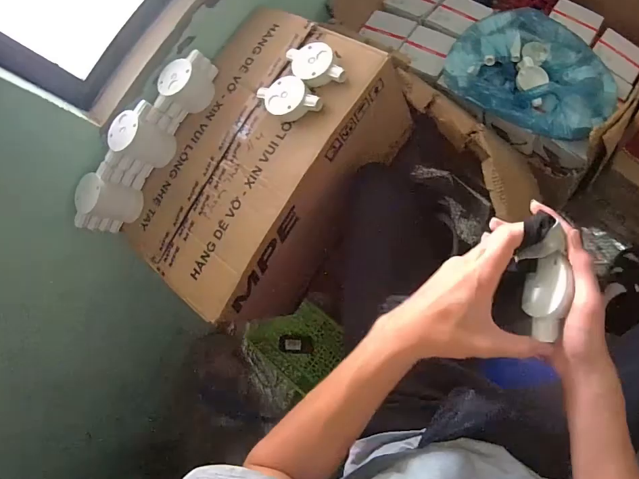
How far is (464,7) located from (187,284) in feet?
2.871

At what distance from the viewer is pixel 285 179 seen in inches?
23.60

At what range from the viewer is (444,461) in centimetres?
33.0

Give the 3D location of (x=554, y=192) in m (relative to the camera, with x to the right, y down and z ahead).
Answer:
(0.571, -0.128, 0.912)

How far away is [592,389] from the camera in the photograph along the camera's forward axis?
0.300 m

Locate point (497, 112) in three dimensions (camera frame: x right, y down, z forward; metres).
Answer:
(0.346, -0.266, 0.763)

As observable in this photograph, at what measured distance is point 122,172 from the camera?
63.2 cm

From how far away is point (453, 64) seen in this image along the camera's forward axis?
77.7 centimetres

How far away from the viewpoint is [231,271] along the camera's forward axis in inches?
24.08

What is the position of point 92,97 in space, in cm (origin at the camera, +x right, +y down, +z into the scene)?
(-40.5, -24.8, 61.8)

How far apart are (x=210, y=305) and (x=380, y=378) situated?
332 millimetres

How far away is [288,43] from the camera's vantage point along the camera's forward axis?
25.12 inches

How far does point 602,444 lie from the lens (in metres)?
0.297

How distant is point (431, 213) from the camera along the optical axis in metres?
1.073

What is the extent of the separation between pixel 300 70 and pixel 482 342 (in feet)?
1.522

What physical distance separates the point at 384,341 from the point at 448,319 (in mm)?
64
